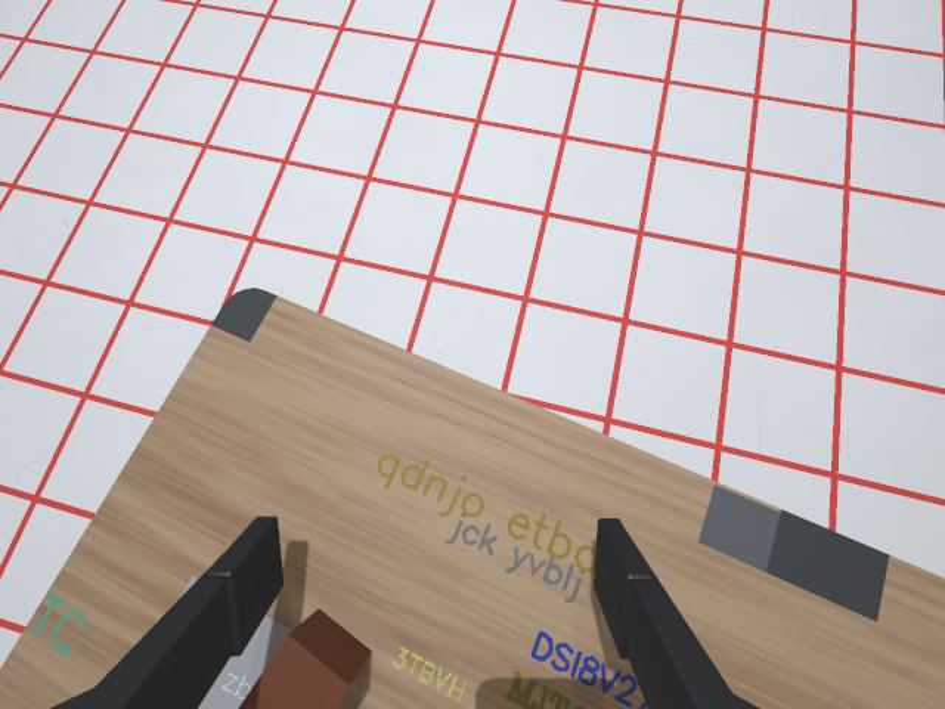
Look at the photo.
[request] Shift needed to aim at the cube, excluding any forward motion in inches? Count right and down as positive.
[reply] (-1.3, 1.0)
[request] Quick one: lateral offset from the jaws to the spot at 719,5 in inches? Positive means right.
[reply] 4.7
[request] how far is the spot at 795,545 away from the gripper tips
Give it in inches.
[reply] 4.4
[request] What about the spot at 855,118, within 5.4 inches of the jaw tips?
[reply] no
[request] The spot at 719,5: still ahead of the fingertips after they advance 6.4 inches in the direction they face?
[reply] no
